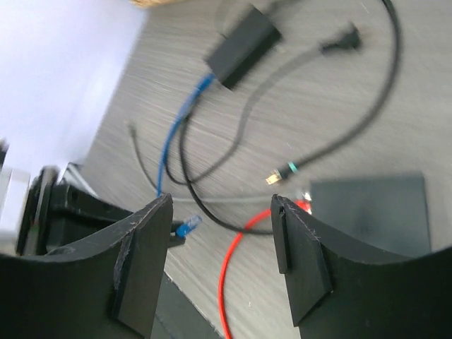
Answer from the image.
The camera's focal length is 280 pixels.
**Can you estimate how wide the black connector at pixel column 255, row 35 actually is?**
2 in

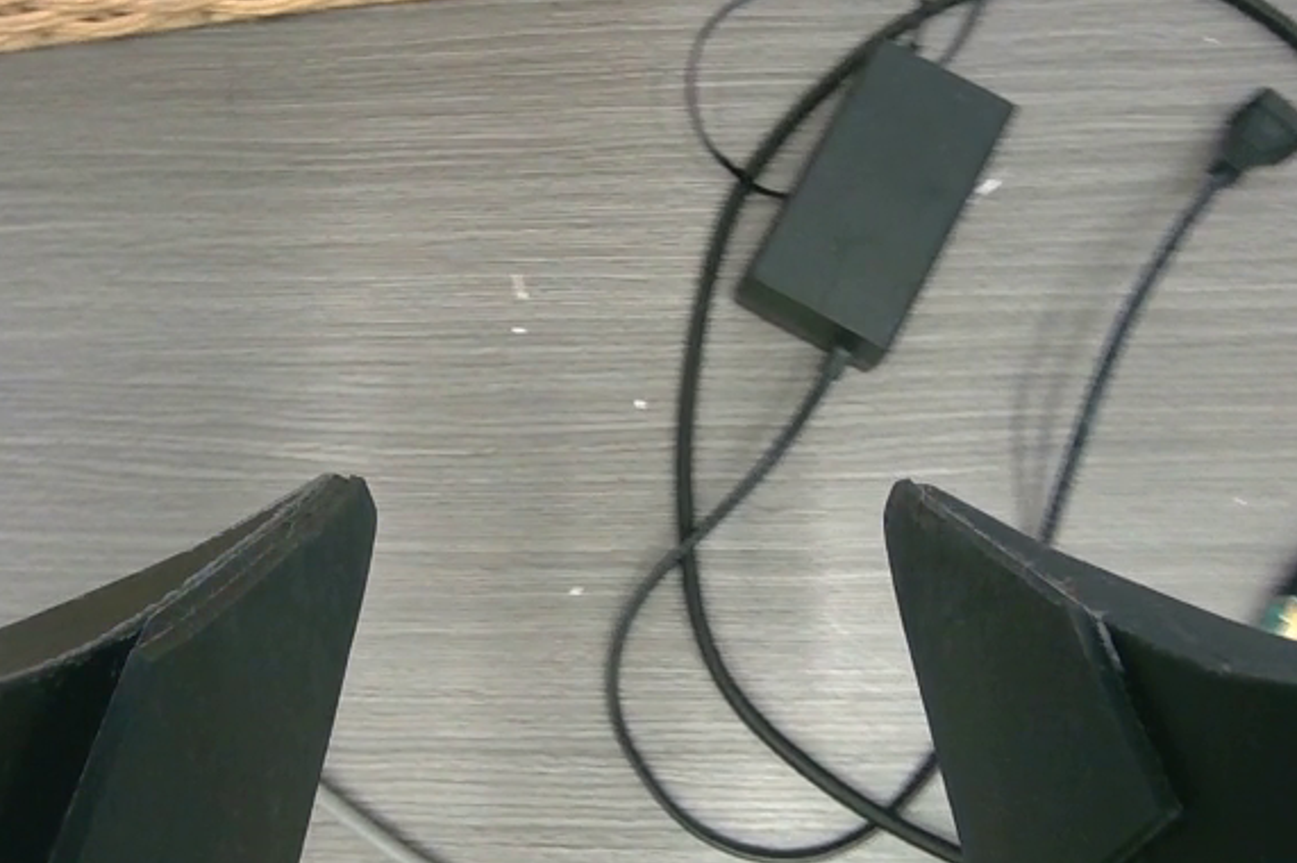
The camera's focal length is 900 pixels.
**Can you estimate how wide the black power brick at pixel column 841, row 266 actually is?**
2 in

